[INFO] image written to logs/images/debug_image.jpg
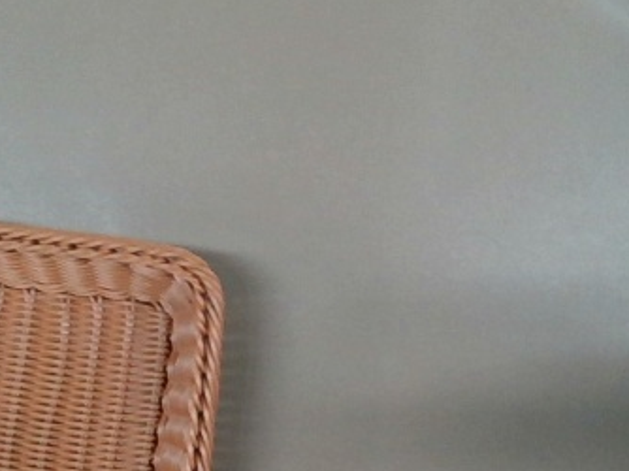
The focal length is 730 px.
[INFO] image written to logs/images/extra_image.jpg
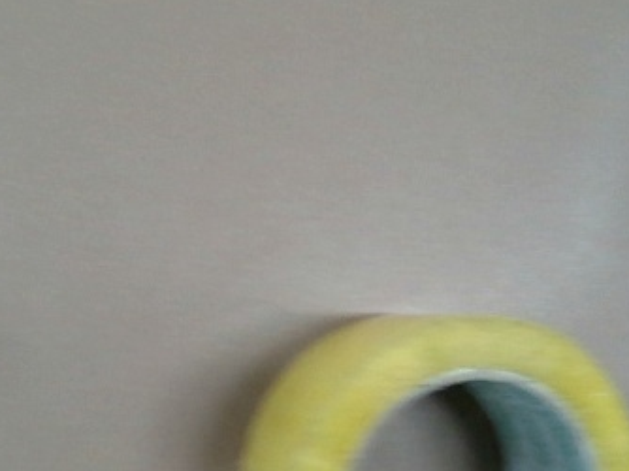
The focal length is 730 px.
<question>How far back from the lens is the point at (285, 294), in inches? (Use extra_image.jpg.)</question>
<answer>About 9.0 in</answer>
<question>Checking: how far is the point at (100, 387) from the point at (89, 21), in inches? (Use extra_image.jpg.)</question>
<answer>About 4.3 in</answer>
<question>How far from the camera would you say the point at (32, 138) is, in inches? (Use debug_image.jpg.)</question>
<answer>About 19.0 in</answer>
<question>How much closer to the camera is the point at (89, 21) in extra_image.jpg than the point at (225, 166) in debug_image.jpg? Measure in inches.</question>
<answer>10.7 in</answer>
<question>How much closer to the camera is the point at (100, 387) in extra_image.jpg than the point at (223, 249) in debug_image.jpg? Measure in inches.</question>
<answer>11.0 in</answer>
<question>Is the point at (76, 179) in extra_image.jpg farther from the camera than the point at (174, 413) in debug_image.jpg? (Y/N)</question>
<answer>N</answer>
